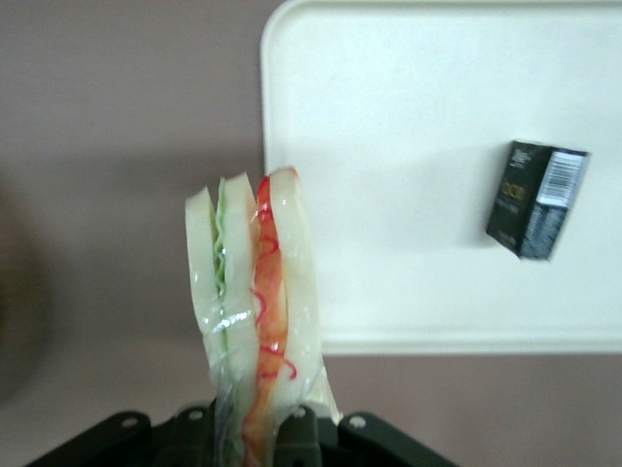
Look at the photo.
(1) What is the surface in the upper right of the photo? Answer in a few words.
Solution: A white tray with rounded corners
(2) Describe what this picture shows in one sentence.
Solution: A black gripper holds a sandwich in clear wrapping beside a white tray with a small dark box on it, all seen against a plain greyish surface.
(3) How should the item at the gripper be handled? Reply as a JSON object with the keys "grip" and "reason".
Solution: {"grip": "gentle", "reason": "it is soft and could be squashed"}
(4) I want to know how far the sandwich at (255, 311) is from the camera.
Solution: Looking through the camera, the sandwich at (255, 311) is about 12.7 centimeters away.
(5) Camera-to-pixel (404, 442) range?
Solution: In camera coordinates, pixel (404, 442) has a depth of 9.6 centimeters.
(6) From where the camera sits, does pixel (589, 397) lie nearer than pixel (372, 96)? Yes or no?
Solution: no
